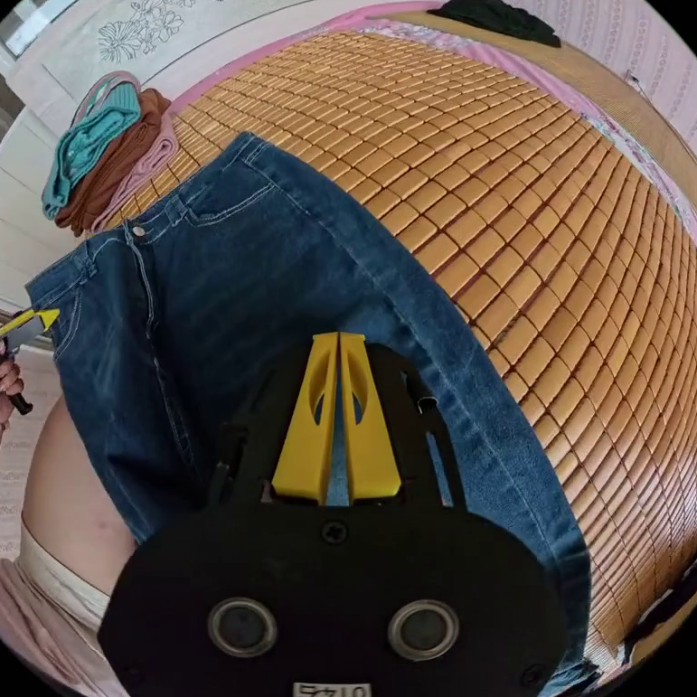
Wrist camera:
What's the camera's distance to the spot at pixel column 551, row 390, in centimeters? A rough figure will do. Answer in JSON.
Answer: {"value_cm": 15}
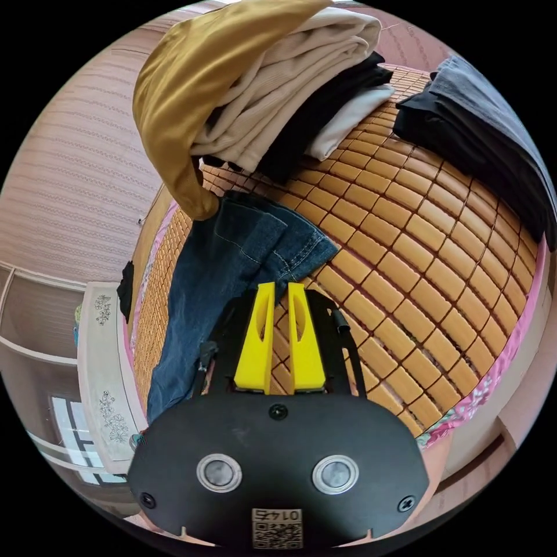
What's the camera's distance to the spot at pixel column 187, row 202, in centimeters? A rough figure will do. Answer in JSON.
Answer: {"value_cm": 13}
